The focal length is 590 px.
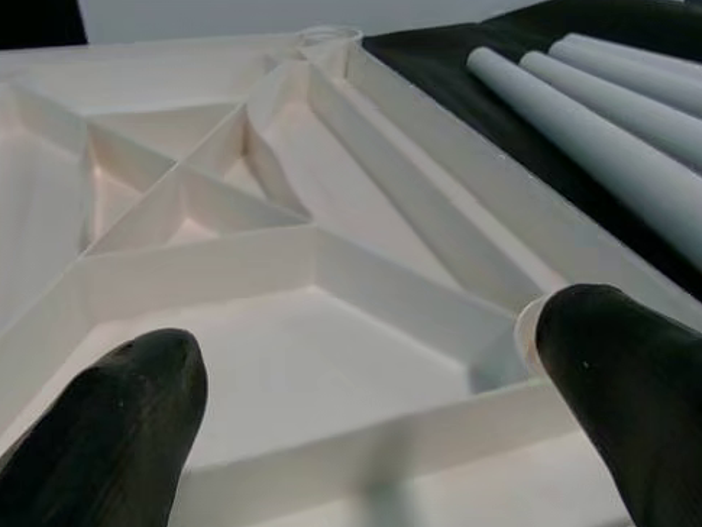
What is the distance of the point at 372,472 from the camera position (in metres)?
0.176

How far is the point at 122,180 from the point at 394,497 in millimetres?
241

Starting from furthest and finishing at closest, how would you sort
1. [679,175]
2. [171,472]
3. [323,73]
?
[323,73], [679,175], [171,472]

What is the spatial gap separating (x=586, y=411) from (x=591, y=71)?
0.555 m

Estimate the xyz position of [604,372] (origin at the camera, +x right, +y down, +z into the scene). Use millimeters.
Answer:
(37, 16, 86)

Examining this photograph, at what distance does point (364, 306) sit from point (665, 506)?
0.617 feet

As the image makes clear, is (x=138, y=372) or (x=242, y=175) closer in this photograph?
(x=138, y=372)

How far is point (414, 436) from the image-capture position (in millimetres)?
178

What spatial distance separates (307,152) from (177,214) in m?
0.120

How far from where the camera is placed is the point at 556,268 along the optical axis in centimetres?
27.5

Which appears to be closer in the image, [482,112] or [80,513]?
[80,513]

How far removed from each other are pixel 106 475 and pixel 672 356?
0.230ft

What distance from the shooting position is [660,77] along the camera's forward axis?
1.680 ft

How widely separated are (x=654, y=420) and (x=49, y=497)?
0.071m

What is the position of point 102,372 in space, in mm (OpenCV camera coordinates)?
(-33, 14, 76)

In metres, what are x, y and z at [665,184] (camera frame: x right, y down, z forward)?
(0.171, -0.043, 0.325)

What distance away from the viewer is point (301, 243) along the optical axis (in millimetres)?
264

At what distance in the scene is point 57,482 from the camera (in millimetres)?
59

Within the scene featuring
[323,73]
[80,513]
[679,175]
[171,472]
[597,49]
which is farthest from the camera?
[597,49]

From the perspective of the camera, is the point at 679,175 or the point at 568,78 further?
the point at 568,78

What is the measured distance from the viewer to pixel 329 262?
26.6 centimetres

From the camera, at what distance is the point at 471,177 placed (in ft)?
1.110

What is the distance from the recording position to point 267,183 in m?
0.349
